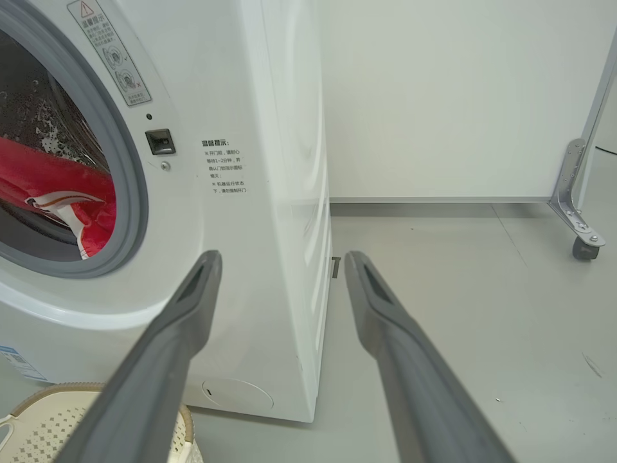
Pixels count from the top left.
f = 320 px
Report the depth value at point (535, 20).
Options: 746 mm | 423 mm | 239 mm | 136 mm
746 mm
Tell me by how much point (341, 328) is farther from the camera than point (231, 424).
Options: 88 mm | 177 mm
177 mm
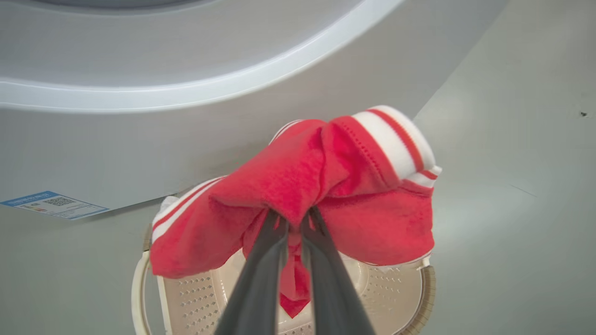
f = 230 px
Report the depth value at point (133, 257).
Options: 161 mm | 327 mm
327 mm
